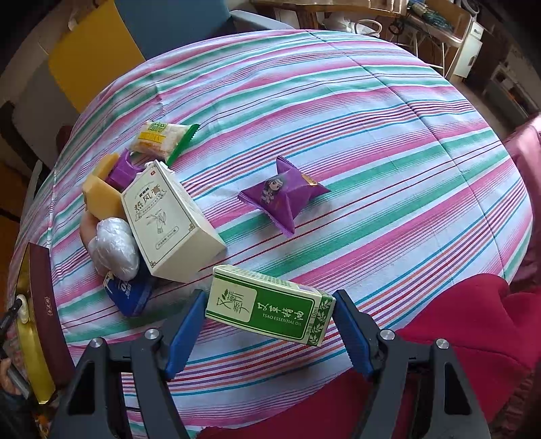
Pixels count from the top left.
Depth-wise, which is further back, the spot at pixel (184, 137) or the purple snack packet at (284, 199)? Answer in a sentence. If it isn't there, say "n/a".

The more distant is the spot at pixel (184, 137).

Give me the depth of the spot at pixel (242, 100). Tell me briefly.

Looks like 23.4 cm.

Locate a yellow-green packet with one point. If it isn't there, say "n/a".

(162, 138)

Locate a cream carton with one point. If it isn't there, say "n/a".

(169, 223)

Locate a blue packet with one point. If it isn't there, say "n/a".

(130, 294)

